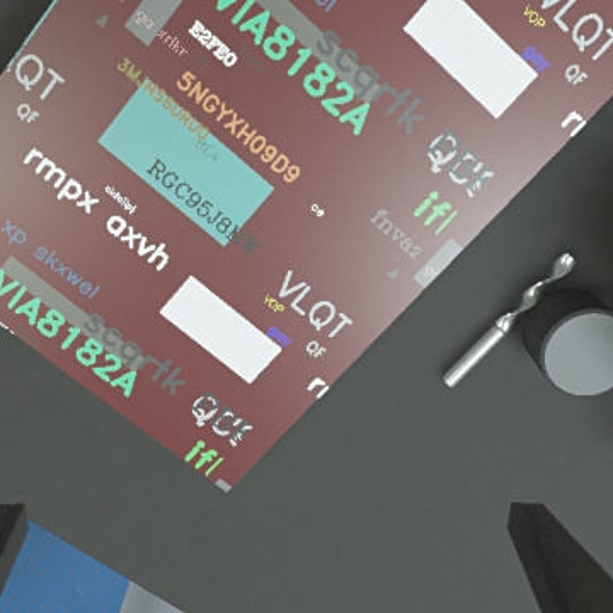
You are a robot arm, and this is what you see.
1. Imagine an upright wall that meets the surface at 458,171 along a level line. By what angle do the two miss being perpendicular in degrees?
0
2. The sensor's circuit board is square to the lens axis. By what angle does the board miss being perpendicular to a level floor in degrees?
71
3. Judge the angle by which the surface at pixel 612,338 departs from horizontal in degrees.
0
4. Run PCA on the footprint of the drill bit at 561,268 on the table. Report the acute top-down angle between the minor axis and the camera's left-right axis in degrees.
40
